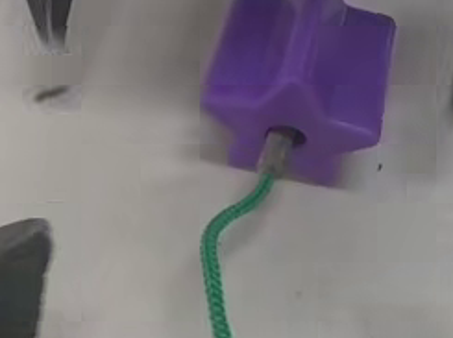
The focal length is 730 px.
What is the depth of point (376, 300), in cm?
13.3
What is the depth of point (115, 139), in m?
0.152
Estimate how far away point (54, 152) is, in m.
0.151
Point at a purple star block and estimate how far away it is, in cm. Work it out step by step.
Location: (300, 61)
Edges: (215, 54), (386, 88)
Apparent size = sqrt((386 - 215)^2 + (88 - 54)^2) = 174 px
Real size ≈ 3.3 cm
Distance = focal length * real size / apparent size = 730 * 3.3 / 174 = 13.8 cm
